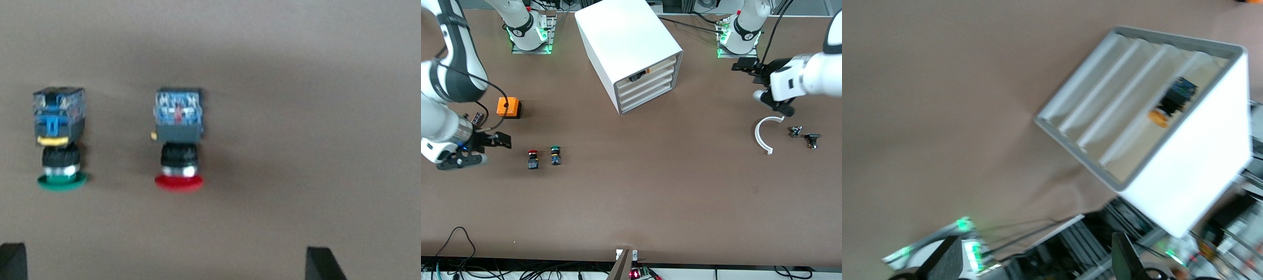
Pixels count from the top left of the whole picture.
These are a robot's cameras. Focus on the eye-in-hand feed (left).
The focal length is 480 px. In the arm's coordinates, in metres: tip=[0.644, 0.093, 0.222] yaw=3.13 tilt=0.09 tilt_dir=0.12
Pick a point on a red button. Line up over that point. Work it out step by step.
Red button: pixel (178, 138)
Where the gripper would land: (210, 123)
Offset right in the picture ≈ -0.022 m
Offset up in the picture ≈ -0.005 m
Picture right, in the arm's axes = (cos(yaw), sin(yaw)) = (cos(3.13), sin(3.13)) = (-1.000, 0.012)
Picture up, in the arm's axes = (-sin(yaw), cos(yaw)) = (-0.012, -1.000)
Move = offset right · picture right + offset up · picture up = -0.022 · (-1.000, 0.012) + (-0.005) · (-0.012, -1.000) = (0.022, 0.005) m
Goal = tip + move = (0.644, 0.093) + (0.022, 0.005) = (0.666, 0.098) m
Length of the move = √(0.022² + 0.005²) = 0.023 m
Lined up to begin with (within 0.02 m)? 0.023 ≥ 0.02, so no
